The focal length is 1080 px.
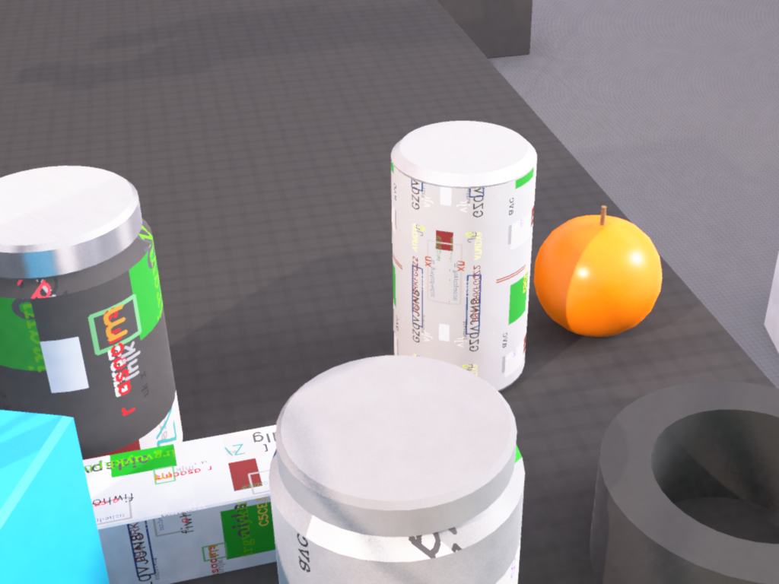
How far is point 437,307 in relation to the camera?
19.59 inches

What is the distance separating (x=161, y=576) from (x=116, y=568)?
19 millimetres

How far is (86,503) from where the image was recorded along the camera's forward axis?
13.21 inches

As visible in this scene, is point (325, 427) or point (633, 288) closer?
point (325, 427)

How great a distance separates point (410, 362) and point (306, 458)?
0.201ft

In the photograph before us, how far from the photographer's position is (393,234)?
0.505 m

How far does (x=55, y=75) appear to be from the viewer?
3.013ft

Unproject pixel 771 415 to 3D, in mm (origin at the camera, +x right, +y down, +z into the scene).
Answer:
(155, 50, 438)

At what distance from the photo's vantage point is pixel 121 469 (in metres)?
0.433

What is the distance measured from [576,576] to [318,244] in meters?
0.297

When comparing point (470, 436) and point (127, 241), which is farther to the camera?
point (127, 241)

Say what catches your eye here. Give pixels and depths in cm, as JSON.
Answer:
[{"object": "can", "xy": [463, 246], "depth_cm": 47.8}]

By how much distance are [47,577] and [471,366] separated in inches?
9.75

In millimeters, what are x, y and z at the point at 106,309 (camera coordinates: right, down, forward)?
(-110, 7, 418)

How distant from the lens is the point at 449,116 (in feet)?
2.718

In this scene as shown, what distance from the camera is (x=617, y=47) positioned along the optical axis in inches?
141.51

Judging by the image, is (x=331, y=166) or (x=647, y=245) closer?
(x=647, y=245)

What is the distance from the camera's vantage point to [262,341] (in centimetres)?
57.4
